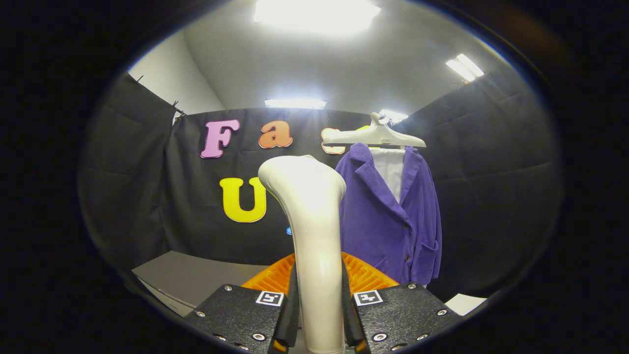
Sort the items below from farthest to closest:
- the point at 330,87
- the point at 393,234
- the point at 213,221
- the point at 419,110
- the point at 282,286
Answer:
the point at 330,87 > the point at 419,110 > the point at 213,221 > the point at 393,234 > the point at 282,286

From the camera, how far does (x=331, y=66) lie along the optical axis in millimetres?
1607

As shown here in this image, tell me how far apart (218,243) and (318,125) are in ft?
3.73

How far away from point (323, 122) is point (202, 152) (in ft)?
2.92

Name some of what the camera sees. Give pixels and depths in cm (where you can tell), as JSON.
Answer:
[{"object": "glossy cream garment steamer", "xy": [314, 231], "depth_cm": 11.4}, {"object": "pale plastic hanger", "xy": [376, 135]}, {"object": "purple corduroy jacket", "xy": [393, 221], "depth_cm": 39.6}, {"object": "grey bench", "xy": [196, 275]}]

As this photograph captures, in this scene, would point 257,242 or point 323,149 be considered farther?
point 323,149

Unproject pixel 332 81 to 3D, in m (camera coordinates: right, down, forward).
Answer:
(0.214, -1.798, 2.016)

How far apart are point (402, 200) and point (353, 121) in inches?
40.24

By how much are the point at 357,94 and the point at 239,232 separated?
2840 millimetres

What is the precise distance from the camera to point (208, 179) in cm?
82.0

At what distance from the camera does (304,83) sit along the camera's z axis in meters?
2.02

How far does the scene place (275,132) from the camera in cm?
100.8

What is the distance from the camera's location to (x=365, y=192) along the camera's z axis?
0.41m

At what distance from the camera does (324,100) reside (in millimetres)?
2600

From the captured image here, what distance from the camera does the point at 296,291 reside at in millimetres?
77

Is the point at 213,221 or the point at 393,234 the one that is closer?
the point at 393,234

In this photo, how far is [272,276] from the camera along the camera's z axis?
0.09 m

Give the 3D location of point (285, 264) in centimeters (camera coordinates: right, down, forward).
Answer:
(-2.7, 7.4, 11.1)
